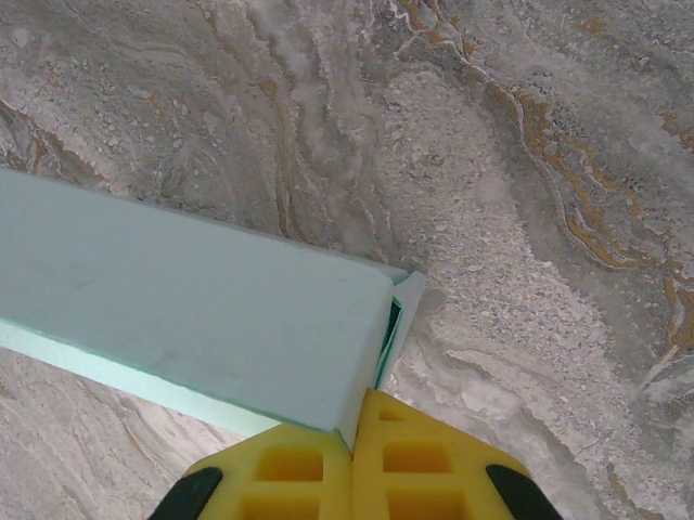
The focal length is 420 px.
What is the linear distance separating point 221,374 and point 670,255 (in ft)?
0.588

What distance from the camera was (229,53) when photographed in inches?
8.06

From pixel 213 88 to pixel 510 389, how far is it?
199mm

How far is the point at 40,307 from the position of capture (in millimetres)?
84

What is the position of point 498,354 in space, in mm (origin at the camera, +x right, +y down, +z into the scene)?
(66, 41, 185)

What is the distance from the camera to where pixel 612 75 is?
16.9cm

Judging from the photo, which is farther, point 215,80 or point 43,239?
point 215,80

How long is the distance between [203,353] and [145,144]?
0.587 feet

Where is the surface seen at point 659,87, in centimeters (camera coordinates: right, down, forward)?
(12.3, -6.8, 16.5)

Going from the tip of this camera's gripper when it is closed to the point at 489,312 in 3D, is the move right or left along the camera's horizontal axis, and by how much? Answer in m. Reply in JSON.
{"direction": "right", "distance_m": 0.061}

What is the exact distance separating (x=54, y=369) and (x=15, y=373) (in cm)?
2.8

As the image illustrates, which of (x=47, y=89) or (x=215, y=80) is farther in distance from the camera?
(x=47, y=89)

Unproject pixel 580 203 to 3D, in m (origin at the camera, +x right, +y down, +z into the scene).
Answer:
(0.096, -0.024, 0.174)

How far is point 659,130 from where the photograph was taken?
16.6 cm

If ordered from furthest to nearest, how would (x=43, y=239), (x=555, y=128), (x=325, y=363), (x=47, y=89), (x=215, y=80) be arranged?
(x=47, y=89)
(x=215, y=80)
(x=555, y=128)
(x=43, y=239)
(x=325, y=363)

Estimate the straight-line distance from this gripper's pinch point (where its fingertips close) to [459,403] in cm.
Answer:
11.2

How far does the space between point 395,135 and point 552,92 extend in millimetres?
67

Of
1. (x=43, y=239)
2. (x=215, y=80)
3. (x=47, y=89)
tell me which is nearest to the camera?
(x=43, y=239)

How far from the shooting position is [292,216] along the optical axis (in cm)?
20.3

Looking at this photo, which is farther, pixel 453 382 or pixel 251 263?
pixel 453 382

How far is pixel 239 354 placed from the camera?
7.7 centimetres

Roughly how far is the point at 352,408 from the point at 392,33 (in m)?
0.168

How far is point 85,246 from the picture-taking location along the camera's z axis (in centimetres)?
9.6

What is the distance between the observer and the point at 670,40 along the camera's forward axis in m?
0.163

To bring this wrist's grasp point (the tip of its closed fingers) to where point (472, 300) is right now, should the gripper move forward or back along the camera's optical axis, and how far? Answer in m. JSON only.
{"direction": "forward", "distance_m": 0.093}

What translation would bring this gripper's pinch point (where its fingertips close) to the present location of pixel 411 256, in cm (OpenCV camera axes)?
(2.7, -3.7, 9.8)

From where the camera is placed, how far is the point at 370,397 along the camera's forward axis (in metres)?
0.090
